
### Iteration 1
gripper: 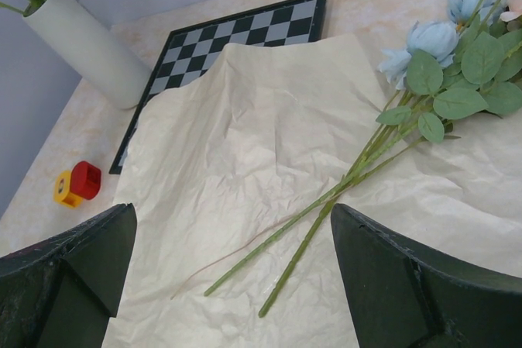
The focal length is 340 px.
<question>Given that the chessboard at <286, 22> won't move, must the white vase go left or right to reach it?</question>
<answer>right</answer>

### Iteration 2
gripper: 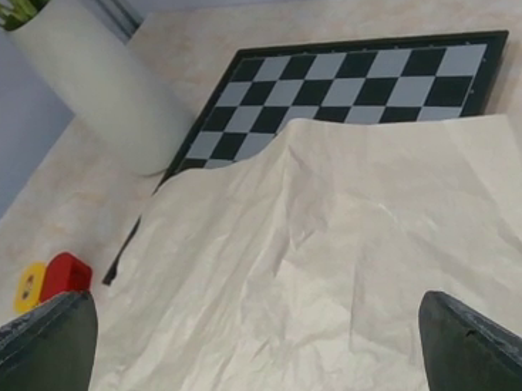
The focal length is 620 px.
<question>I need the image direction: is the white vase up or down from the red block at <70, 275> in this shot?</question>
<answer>up</answer>
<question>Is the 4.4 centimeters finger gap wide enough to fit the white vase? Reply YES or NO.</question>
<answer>NO</answer>
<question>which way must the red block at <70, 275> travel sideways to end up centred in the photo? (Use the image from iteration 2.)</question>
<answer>right</answer>
